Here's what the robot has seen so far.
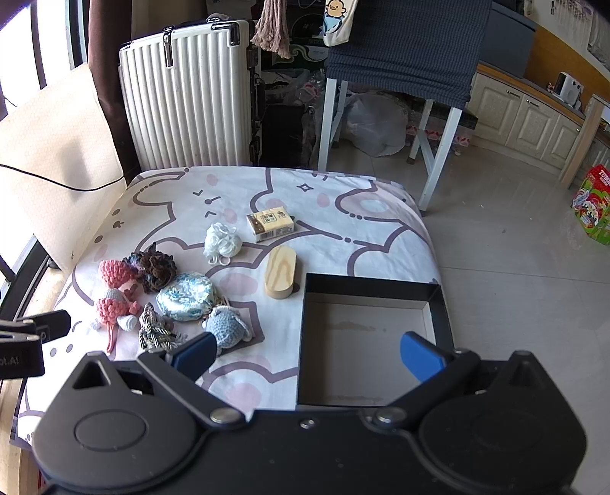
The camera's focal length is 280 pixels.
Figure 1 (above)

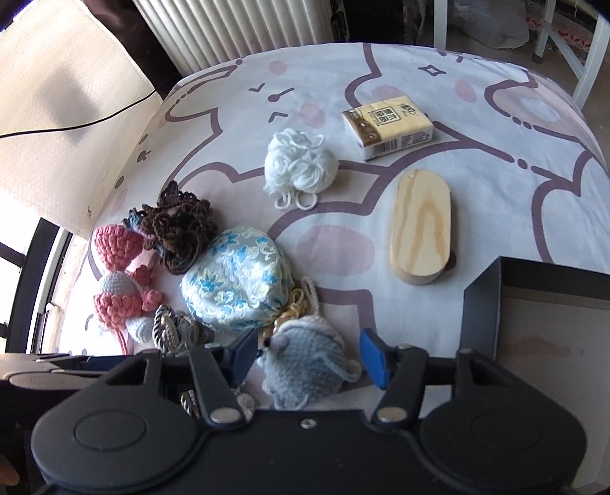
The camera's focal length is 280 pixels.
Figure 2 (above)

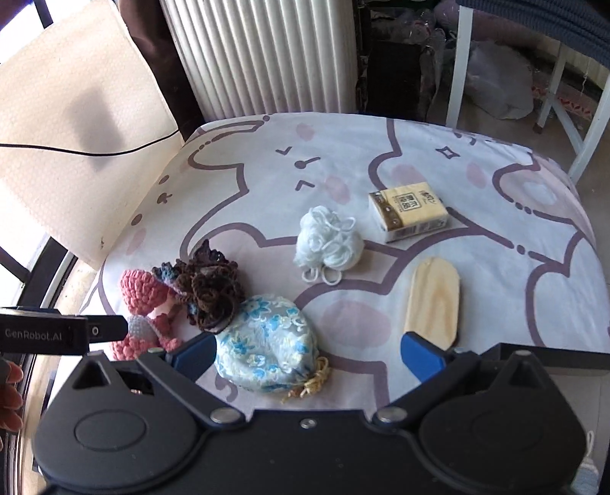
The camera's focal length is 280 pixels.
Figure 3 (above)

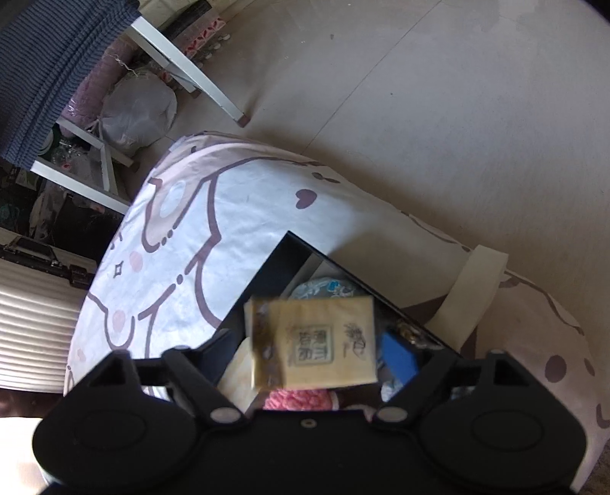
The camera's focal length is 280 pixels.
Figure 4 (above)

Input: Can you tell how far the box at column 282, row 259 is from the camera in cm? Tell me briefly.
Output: Close to 21.0 centimeters.
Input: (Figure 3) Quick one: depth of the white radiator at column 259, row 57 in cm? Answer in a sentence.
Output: It's about 40.5 centimeters away.
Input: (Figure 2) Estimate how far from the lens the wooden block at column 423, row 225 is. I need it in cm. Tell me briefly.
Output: 19.6 centimeters or so.
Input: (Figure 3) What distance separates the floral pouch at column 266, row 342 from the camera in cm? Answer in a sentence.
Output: It's 22.9 centimeters away.
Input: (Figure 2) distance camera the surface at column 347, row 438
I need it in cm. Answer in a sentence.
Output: The surface at column 347, row 438 sits about 5.0 centimeters away.
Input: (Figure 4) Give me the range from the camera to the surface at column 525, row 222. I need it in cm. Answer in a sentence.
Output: It's about 33.1 centimeters away.
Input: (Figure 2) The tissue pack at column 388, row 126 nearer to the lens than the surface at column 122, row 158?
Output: Yes.
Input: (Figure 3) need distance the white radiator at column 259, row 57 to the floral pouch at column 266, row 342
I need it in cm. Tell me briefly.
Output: About 47.4 centimeters, straight-line.
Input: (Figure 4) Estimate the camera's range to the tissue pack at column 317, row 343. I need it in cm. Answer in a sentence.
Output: It's 13.5 centimeters away.
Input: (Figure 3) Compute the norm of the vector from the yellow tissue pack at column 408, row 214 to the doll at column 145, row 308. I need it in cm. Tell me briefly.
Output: ~28.6 centimeters
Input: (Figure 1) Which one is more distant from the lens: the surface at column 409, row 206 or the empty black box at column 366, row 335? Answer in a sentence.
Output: The surface at column 409, row 206, it's more distant.
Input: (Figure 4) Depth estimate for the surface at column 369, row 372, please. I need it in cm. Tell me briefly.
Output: 13.2 centimeters.
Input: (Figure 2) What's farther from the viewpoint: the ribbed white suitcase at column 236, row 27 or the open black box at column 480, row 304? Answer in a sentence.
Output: The ribbed white suitcase sits farther back.
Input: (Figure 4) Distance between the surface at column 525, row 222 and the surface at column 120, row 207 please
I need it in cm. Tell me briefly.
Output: roughly 79.8 centimeters
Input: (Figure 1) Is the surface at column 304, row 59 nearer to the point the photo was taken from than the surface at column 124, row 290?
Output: No.
